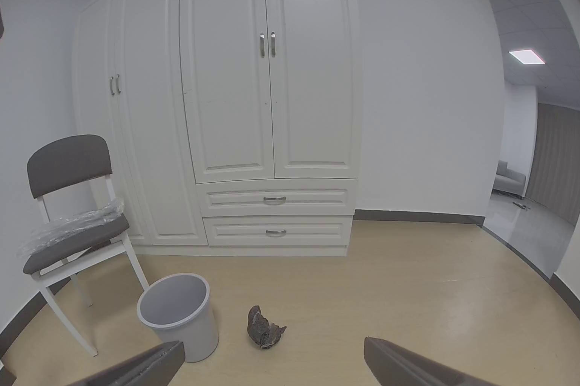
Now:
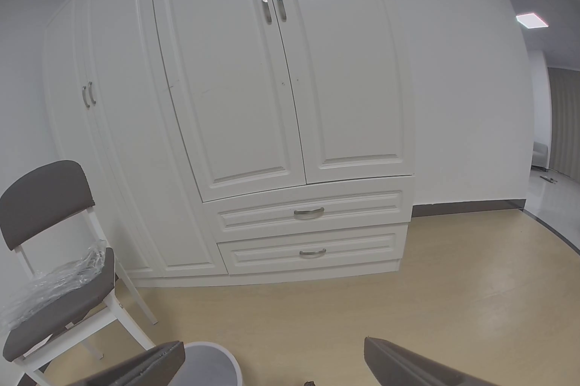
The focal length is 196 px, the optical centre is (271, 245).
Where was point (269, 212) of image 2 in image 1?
[245, 197]
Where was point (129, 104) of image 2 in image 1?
[149, 100]
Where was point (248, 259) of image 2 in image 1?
[225, 233]
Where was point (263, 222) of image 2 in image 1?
[240, 203]
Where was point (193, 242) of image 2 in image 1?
[183, 215]
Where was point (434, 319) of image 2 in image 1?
[367, 292]
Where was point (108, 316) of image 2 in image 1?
[119, 248]
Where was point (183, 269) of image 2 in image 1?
[171, 238]
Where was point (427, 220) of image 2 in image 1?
[382, 223]
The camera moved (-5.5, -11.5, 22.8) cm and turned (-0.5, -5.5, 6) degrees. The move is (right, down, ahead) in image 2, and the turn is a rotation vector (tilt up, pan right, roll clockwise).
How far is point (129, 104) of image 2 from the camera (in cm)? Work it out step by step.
Same point in image 1: (149, 100)
Lens distortion: too large to triangulate
Estimated depth ~ 53.0 cm
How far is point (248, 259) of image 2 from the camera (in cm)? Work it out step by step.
Same point in image 1: (225, 233)
Lens distortion: small
With the camera's turn undone = (225, 233) rotated by (0.5, 5.5, -6) degrees = (243, 235)
Parallax in y = 235 - 259 = -24 px
Pixels from centre = 235 - 245 = -10 px
Depth = (focal length * move down - pixels from centre * move ahead) / parallax = (196 * (-11.5) - (-10) * 22.8) / (-24) = (-2254 - (-228)) / (-24) = -2026 / (-24) = 84.4 cm
